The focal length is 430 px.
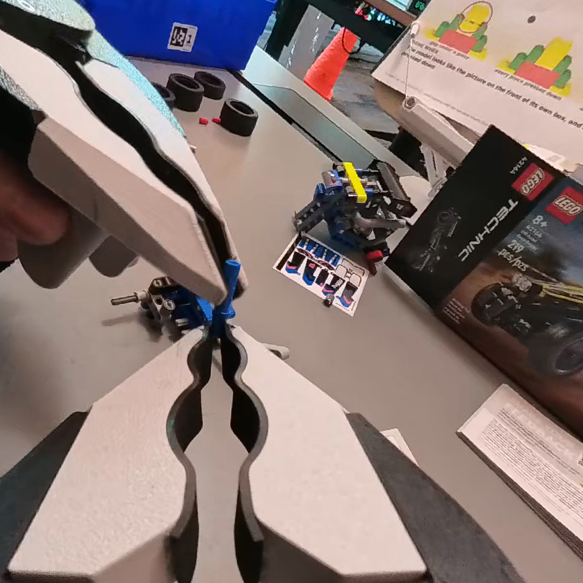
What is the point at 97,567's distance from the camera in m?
0.05

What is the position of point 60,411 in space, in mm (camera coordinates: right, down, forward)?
(-117, 61, 195)

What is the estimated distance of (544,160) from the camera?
1.252ft

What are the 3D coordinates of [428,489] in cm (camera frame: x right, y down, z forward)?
(2.4, 3.6, 7.7)

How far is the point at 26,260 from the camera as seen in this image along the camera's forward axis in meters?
0.14

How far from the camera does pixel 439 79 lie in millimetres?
528

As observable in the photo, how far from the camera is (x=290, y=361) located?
0.30m

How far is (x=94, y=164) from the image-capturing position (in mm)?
114

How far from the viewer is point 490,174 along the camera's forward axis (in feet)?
1.32

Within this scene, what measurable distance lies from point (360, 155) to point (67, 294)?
52.9 centimetres

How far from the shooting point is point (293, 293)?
36.6 cm

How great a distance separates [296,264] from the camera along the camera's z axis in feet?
1.32

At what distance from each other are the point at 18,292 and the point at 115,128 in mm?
145

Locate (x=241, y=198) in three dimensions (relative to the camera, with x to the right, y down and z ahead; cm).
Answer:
(-5.5, -8.5, 44.4)
